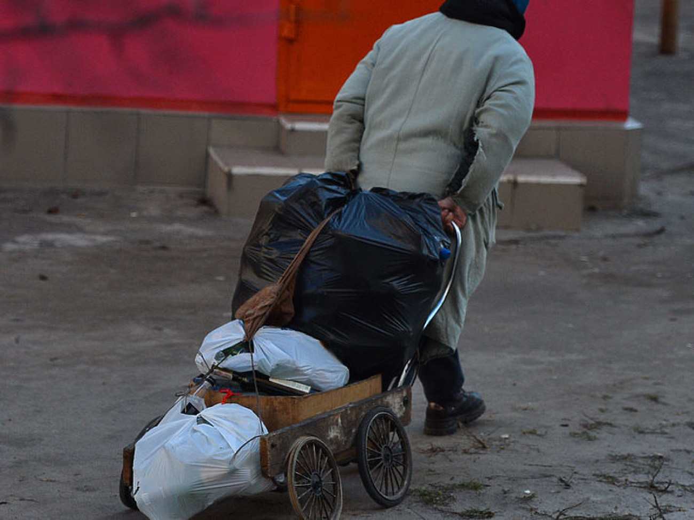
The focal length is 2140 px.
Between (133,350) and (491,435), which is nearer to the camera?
(491,435)

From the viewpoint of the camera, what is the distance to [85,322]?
11.8 m

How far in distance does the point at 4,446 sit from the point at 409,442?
1576 millimetres

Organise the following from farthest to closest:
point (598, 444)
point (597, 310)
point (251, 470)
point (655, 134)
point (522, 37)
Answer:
point (655, 134) > point (522, 37) > point (597, 310) > point (598, 444) > point (251, 470)

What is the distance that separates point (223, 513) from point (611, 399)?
129 inches

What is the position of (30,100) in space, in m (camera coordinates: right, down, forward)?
(-2.73, -1.38, 18.48)

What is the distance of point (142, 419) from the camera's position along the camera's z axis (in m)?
9.05

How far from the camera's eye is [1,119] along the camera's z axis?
1833 cm

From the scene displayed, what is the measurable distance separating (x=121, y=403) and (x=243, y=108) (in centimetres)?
972

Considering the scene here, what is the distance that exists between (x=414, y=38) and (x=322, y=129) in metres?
9.94

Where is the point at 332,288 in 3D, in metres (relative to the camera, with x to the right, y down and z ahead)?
(-0.05, 0.09, 7.20)

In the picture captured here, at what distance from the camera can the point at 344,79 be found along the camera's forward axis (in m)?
18.6

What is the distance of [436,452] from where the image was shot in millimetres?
8594

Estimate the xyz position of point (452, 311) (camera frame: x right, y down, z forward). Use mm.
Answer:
(402, 194, 8133)

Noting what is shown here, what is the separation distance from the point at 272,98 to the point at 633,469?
1110 cm

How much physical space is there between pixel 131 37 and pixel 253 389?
11.8m

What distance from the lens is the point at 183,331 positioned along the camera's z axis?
460 inches

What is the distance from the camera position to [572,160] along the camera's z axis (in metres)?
19.0

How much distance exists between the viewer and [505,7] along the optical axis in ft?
26.9

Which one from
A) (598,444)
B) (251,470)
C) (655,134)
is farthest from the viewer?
(655,134)

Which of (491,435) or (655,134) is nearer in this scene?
(491,435)

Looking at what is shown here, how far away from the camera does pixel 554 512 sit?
7.30m

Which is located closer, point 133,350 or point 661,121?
point 133,350
